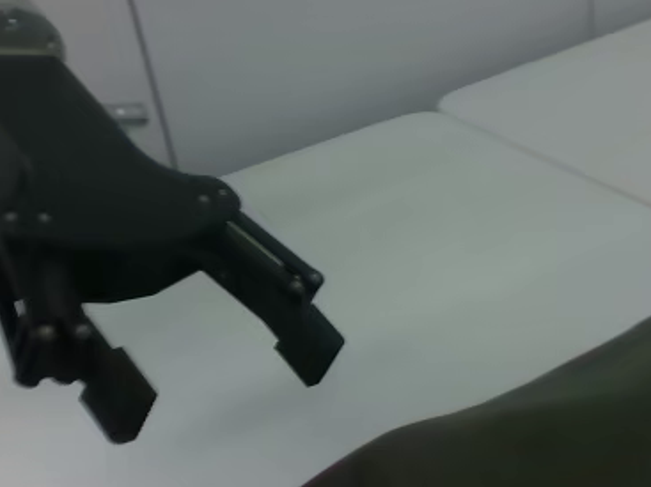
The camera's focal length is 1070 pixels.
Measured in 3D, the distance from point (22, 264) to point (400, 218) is 39.3 centimeters.
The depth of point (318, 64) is 86.5 centimeters.
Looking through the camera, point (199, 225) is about 35.4 centimeters away.
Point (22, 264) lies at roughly 32.9 centimeters from the camera.
